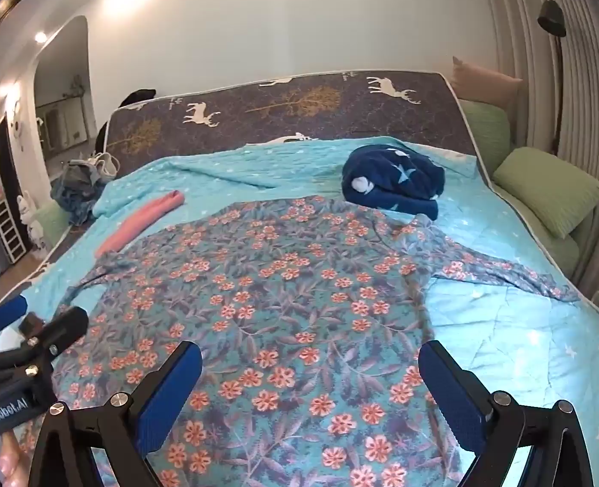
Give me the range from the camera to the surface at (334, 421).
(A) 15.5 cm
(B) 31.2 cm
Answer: A
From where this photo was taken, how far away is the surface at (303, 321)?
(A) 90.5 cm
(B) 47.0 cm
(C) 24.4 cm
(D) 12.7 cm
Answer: C
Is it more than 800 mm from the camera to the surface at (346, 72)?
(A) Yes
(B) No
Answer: A
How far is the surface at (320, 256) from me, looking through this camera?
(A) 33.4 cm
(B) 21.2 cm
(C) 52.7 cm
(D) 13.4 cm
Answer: A
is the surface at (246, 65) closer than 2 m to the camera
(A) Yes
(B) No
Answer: A
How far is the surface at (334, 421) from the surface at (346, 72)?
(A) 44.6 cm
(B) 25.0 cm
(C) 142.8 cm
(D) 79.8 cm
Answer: C
